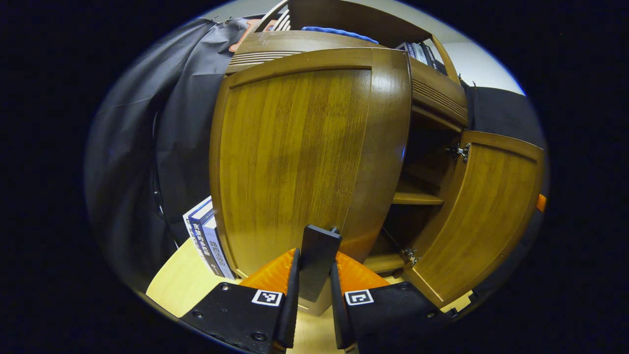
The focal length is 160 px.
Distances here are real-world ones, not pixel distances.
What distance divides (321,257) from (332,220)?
0.134 ft

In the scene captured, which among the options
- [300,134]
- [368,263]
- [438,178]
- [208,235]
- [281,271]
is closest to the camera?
[281,271]

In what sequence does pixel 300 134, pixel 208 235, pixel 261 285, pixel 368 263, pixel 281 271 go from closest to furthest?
pixel 261 285
pixel 281 271
pixel 300 134
pixel 208 235
pixel 368 263

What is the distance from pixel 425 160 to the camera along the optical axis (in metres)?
0.381

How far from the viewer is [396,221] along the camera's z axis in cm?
49.7

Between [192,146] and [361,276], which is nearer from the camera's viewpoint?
[361,276]

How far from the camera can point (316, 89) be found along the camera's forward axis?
117mm

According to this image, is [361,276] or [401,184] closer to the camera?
[361,276]

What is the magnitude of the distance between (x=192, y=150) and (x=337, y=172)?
1.936 ft

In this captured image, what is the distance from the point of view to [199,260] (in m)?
0.346

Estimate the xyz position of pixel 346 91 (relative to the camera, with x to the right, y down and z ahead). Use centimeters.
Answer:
(2.6, -7.9, 10.7)

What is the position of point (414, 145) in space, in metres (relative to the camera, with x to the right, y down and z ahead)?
(0.326, -0.119, 0.427)

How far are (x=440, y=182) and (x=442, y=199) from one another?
5.2cm

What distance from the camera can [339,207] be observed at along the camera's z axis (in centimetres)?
13.2

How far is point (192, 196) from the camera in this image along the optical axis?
1.658ft

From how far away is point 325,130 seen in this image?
125mm

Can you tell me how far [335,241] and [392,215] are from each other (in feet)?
1.716

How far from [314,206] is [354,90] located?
0.119m

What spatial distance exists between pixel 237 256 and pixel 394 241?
500 millimetres

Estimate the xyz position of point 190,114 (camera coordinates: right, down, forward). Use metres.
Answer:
(-0.458, -0.268, 0.403)

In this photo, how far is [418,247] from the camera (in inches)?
13.67

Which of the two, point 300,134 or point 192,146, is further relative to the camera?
point 192,146

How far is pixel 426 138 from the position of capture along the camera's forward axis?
0.368 meters
